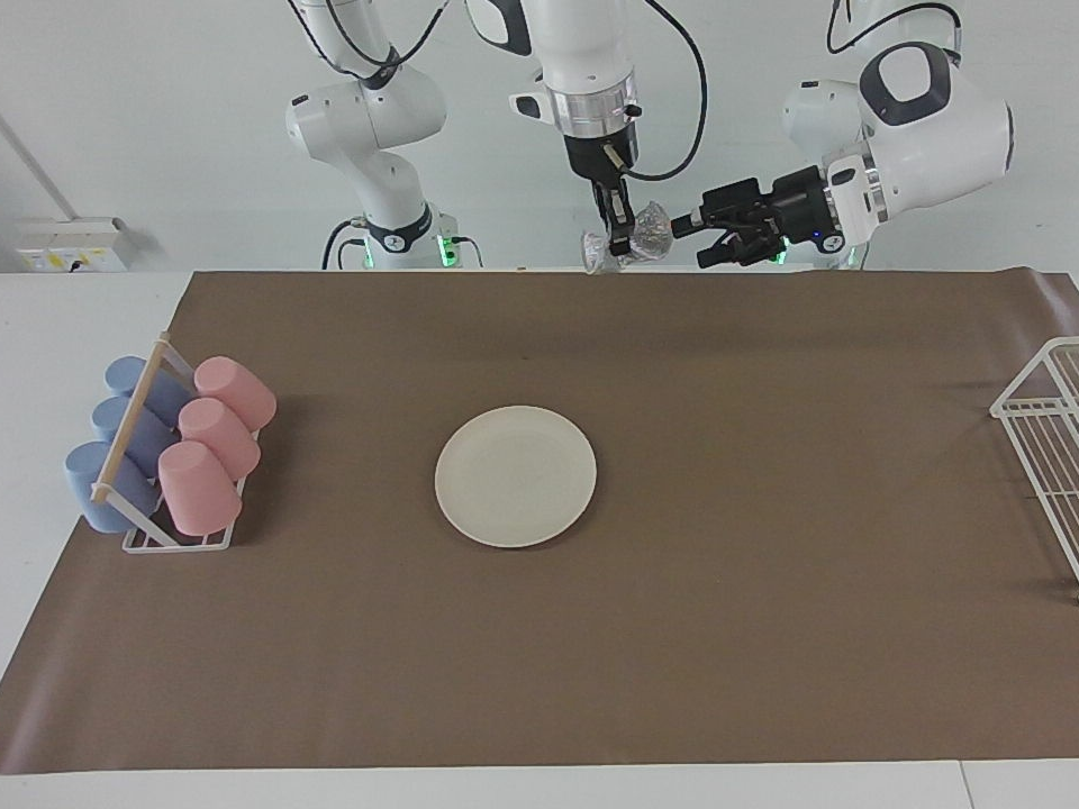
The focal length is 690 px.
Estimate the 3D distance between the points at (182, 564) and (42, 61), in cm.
133.2
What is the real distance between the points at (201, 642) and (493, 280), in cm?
70.4
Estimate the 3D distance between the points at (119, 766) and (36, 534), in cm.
35.7
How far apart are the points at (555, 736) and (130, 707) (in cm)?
50.1
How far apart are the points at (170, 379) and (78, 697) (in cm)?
40.2
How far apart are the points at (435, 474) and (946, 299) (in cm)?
91.8
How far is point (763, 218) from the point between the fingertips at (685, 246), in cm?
9.9
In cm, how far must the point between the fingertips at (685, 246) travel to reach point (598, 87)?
22.5
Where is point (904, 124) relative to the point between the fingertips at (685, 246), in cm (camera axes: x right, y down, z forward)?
20.7, -9.6, -11.6
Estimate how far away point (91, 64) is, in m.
1.53
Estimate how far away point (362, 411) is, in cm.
105.7
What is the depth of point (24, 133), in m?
1.65
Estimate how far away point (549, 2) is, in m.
0.57
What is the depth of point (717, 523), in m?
0.96
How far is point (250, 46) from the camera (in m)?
1.51
